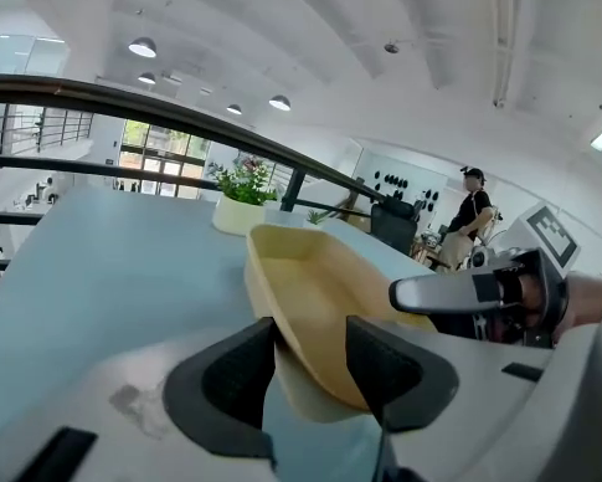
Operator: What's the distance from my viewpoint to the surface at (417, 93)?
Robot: roughly 2.71 metres
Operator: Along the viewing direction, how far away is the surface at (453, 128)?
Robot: roughly 2.43 metres
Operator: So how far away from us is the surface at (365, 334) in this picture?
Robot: roughly 0.08 metres
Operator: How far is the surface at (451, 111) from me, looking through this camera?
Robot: roughly 2.39 metres
